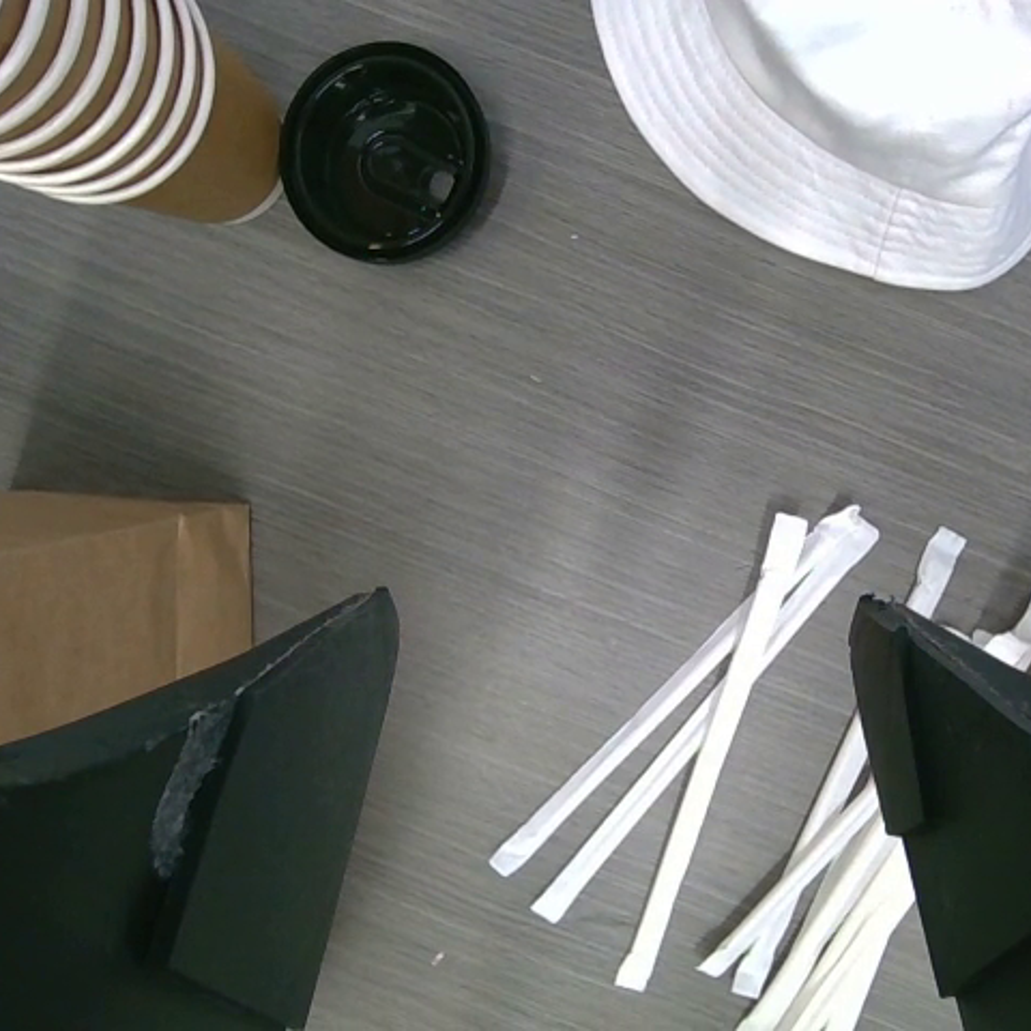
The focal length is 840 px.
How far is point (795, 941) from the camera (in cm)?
39.6
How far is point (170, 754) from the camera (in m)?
0.079
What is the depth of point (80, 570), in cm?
26.5
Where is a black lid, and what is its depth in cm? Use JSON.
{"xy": [383, 138], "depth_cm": 36.3}
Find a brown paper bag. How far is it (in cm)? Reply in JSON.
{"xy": [86, 600], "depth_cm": 26.9}
